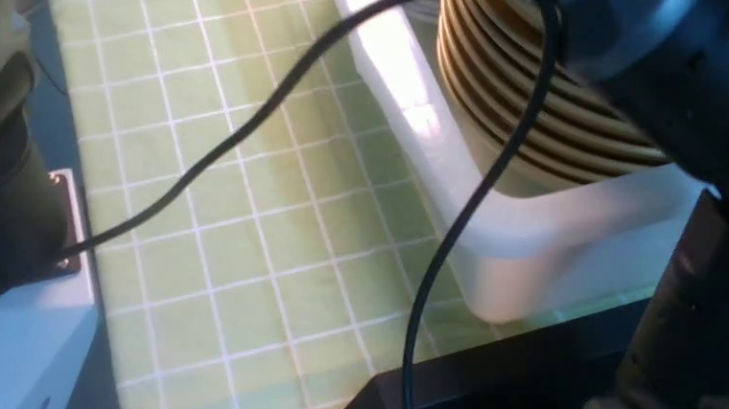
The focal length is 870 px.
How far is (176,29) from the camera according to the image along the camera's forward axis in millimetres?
669

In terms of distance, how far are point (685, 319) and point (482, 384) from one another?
159mm

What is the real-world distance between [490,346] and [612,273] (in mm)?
77

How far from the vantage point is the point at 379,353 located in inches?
19.94

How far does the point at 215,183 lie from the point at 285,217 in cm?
5.6

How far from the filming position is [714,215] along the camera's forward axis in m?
0.309

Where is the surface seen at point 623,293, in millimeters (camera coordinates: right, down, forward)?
(151, 52, 513)

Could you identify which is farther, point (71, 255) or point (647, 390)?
point (71, 255)

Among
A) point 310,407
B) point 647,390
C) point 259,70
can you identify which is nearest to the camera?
point 647,390

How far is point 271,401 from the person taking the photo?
48.8 cm

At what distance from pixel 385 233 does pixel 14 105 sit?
232 mm

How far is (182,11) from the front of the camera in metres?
0.682

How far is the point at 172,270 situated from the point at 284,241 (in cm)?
7.2

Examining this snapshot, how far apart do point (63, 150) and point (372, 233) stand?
257 millimetres

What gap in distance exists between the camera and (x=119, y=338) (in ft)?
1.677

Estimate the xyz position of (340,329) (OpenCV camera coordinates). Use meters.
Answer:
(-0.014, 0.075, 0.516)

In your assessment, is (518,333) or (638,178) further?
(518,333)

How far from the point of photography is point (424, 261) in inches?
21.46

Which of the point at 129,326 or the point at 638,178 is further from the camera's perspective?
the point at 129,326

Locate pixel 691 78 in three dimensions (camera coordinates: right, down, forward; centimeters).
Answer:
(10.0, -3.9, 27.3)

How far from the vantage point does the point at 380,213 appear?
567mm

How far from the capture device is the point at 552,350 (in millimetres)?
475

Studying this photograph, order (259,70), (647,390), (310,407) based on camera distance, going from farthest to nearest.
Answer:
1. (259,70)
2. (310,407)
3. (647,390)
